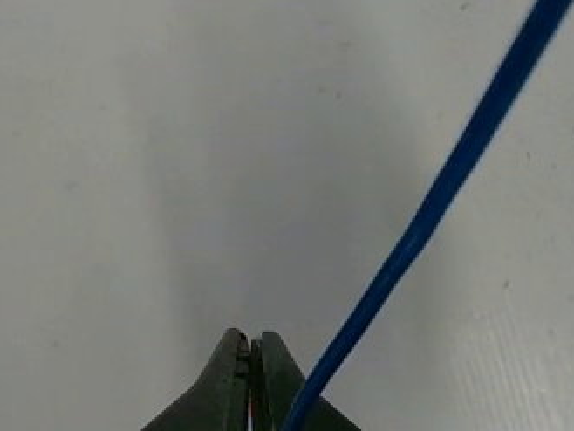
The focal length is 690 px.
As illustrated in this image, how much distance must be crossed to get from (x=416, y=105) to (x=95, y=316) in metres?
0.14

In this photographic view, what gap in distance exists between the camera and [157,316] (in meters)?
0.25

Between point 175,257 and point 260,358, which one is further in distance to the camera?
point 175,257

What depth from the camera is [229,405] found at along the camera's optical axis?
98 millimetres

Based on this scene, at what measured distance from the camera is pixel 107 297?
254 mm

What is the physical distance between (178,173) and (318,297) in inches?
2.74

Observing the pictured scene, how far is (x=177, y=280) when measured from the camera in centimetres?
25.1

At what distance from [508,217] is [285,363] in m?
0.14

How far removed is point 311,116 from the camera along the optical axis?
252 millimetres

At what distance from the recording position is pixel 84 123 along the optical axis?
0.871 ft

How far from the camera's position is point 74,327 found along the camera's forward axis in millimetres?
255

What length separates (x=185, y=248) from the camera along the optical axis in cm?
25.3

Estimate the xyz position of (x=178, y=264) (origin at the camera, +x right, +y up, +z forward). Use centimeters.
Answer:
(-4.0, -1.8, 25.2)

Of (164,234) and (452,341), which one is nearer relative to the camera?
(452,341)

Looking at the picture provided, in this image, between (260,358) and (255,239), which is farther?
(255,239)

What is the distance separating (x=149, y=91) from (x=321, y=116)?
0.221 feet

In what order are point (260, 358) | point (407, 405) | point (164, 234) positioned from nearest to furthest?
point (260, 358) → point (407, 405) → point (164, 234)

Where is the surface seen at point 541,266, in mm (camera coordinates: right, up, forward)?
(86, -17, 234)

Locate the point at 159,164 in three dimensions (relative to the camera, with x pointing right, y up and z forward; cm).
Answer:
(-4.8, 1.9, 25.9)

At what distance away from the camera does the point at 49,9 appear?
0.901 ft

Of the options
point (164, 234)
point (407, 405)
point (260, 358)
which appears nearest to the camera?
point (260, 358)

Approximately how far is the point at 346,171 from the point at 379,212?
0.02 metres

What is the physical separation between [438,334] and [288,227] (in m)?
0.06
